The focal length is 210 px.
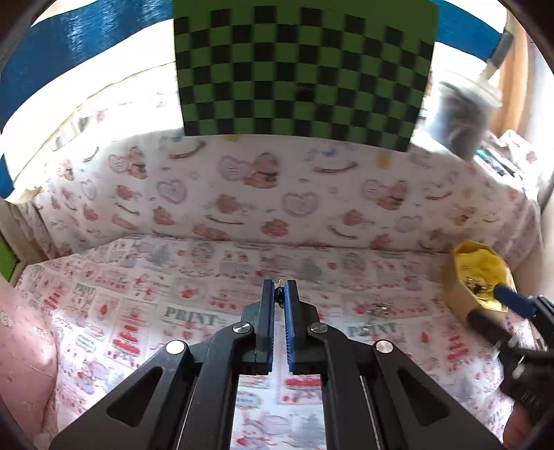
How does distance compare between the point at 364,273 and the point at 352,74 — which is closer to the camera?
the point at 352,74

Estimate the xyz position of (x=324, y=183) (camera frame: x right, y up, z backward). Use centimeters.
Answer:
(4.4, 4.3, -18.7)

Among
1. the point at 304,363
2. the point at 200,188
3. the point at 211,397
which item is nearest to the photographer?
the point at 211,397

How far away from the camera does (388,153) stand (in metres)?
0.157

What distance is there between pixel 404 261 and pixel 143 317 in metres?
0.305

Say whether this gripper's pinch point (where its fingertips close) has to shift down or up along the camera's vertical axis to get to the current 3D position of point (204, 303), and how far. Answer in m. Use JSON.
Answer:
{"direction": "down", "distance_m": 0.034}

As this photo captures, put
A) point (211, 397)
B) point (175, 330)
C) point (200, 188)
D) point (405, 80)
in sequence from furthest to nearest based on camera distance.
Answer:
point (200, 188)
point (175, 330)
point (405, 80)
point (211, 397)

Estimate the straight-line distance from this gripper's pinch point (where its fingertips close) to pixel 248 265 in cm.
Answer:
9.6

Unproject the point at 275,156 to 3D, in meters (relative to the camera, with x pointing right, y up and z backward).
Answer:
(0.000, 0.062, -0.169)

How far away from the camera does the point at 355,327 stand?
0.178 m

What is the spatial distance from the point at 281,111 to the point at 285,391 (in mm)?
206

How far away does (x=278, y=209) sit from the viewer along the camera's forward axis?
211mm

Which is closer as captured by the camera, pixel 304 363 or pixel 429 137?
pixel 304 363

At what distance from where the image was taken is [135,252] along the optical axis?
226 mm

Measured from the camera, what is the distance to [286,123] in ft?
0.420

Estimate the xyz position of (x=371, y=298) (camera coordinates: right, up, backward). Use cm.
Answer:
(10.1, -7.1, -20.0)

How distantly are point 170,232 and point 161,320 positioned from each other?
0.363 feet

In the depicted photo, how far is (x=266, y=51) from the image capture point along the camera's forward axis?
91 millimetres

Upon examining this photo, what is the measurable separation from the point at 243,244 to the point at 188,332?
0.380 feet

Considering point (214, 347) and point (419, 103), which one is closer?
point (214, 347)

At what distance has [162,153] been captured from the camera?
0.166m

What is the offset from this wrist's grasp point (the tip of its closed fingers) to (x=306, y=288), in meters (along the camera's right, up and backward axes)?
(0.031, -0.023, -0.078)

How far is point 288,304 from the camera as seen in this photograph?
0.315 feet

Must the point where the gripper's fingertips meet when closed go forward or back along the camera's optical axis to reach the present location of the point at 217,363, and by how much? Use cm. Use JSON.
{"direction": "back", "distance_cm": 7.2}

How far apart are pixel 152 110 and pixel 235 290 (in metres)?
0.245

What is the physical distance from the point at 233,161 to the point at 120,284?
0.623 feet

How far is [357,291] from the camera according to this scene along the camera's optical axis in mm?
206
